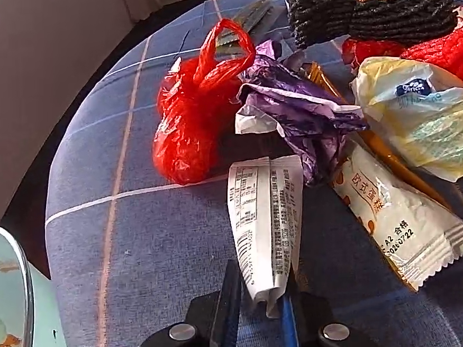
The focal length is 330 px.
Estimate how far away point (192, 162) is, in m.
0.157
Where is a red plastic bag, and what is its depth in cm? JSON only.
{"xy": [194, 112], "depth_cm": 16.3}
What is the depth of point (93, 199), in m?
0.180
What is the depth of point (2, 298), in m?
0.260
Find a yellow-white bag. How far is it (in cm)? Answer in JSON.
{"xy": [448, 123], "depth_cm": 13.5}
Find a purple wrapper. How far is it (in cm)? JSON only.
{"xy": [300, 112], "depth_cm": 14.0}
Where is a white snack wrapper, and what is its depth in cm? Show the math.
Pixel: (266, 213)
Endpoints: (233, 235), (301, 235)
Span in the image = 301 - 233 = 68 px
Physical span ≈ 2.5 cm
Distance from the camera = focal length · physical span / span in the image = 330 · 2.5 / 68 = 12.1 cm
